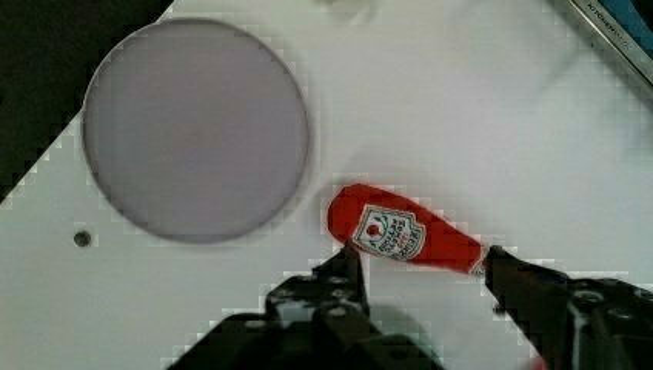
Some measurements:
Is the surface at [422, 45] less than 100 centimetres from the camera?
yes
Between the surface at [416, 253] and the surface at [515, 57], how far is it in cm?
around 25.4 centimetres
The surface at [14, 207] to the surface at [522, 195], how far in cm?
around 55.7 centimetres
